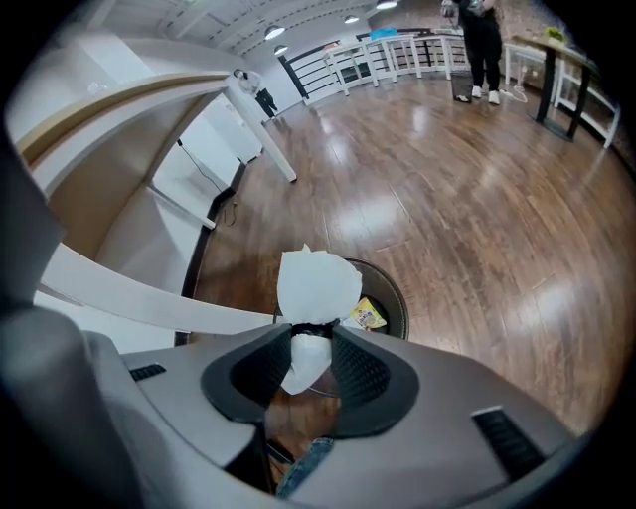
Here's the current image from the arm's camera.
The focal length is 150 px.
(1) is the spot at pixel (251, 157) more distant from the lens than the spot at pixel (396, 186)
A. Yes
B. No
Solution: A. Yes
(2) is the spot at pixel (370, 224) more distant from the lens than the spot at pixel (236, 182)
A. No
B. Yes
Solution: A. No
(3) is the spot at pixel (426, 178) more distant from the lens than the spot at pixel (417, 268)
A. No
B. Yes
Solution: B. Yes
